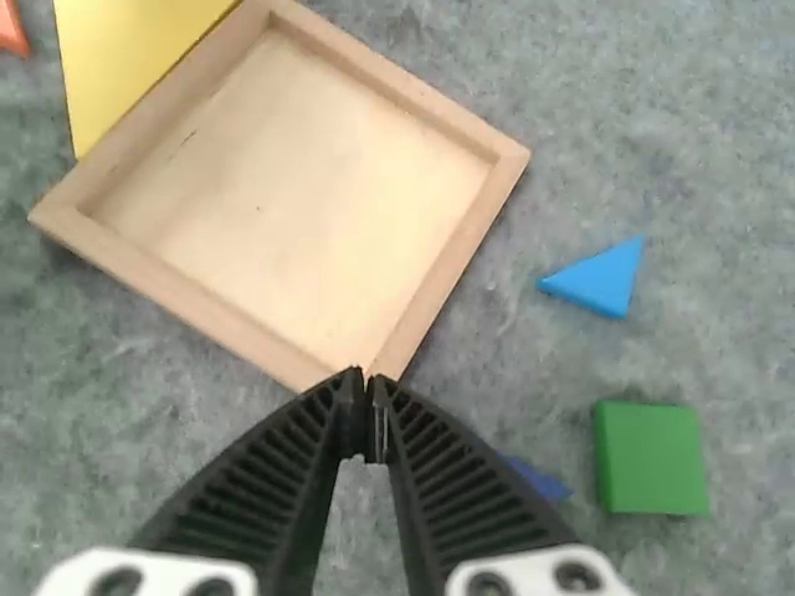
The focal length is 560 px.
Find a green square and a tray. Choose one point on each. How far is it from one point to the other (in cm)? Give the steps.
Green square: at (649, 456), depth ≈ 18.4 cm
Tray: at (509, 160), depth ≈ 21.1 cm
Offset across the image ≈ 11.1 cm
Depth offset = 21.1 − 18.4 = 2.7 cm
Distance = √(offset across the image² + depth offset²) = √(11.1² + 2.7²) = 11.4 cm
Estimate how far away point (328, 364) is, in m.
0.180
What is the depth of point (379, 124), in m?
0.208
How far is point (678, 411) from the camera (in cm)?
19.0
